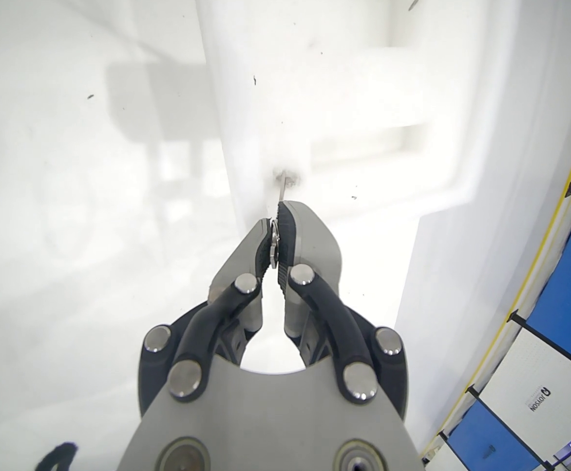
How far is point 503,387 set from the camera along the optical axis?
9.163 feet

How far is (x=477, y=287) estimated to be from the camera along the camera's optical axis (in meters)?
1.83

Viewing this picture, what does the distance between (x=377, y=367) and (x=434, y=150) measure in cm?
16.4

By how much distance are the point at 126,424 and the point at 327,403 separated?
29.9 cm

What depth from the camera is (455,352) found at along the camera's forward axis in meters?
2.29

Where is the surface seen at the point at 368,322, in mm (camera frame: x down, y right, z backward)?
(29, 27, -79)

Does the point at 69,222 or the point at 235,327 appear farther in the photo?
the point at 69,222

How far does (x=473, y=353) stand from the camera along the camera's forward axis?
2.56 metres

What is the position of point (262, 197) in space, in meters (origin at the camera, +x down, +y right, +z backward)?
(-0.022, -0.015, -0.134)

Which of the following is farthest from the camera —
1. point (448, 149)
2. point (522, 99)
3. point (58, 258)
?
point (522, 99)

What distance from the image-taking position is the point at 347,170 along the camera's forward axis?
15.0 centimetres

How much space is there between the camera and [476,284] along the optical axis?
179.5 centimetres

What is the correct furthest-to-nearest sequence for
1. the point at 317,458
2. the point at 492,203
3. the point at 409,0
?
1. the point at 492,203
2. the point at 409,0
3. the point at 317,458

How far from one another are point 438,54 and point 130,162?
0.663ft

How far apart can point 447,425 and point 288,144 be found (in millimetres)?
5442

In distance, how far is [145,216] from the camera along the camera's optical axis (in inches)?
5.85

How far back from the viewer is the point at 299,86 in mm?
117

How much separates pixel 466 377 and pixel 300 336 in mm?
3968

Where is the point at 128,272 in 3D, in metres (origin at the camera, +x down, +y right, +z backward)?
(0.027, -0.113, -0.162)

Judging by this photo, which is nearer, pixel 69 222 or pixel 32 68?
pixel 32 68

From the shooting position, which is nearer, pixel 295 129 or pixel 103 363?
pixel 295 129

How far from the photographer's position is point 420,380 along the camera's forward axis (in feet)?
7.30

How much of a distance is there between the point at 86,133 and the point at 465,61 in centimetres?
23.8
